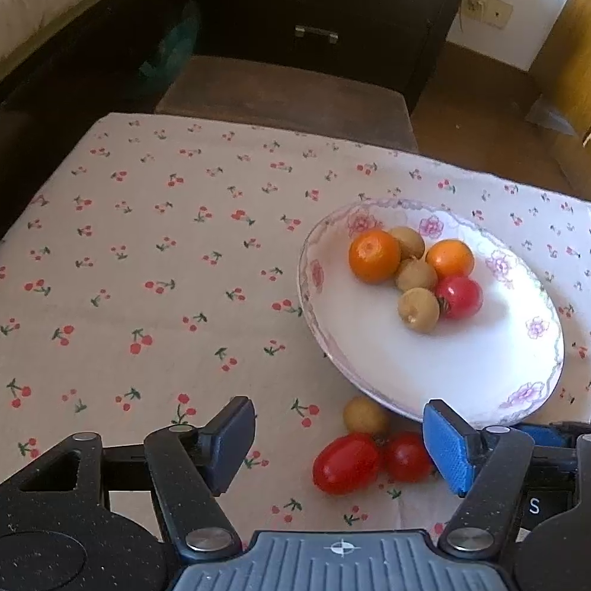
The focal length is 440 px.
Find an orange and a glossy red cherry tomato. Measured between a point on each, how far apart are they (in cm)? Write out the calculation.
Orange: at (374, 251), depth: about 28.2 cm
Glossy red cherry tomato: at (460, 294), depth: about 28.4 cm
Offset across the image: about 6.3 cm
Depth offset = 28.4 - 28.2 = 0.2 cm
Straight-line distance = sqrt(offset across the image^2 + depth offset^2) = sqrt(6.3^2 + 0.2^2) = 6.3 cm
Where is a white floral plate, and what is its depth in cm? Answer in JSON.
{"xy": [496, 364], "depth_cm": 28.5}
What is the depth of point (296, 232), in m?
0.326
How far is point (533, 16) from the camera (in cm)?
108.9
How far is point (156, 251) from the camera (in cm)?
27.5
